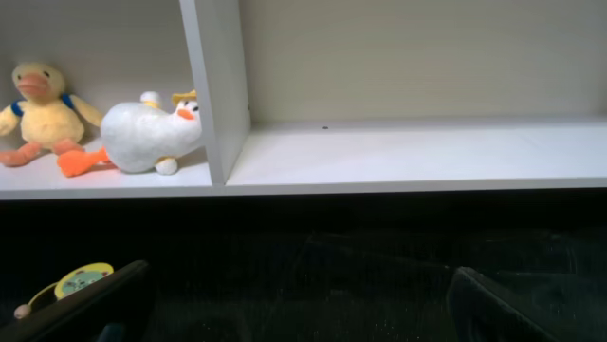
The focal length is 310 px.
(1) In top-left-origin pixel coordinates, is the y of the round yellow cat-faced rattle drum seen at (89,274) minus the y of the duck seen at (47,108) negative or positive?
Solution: Positive
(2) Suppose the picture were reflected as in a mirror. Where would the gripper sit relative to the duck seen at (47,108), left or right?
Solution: Left
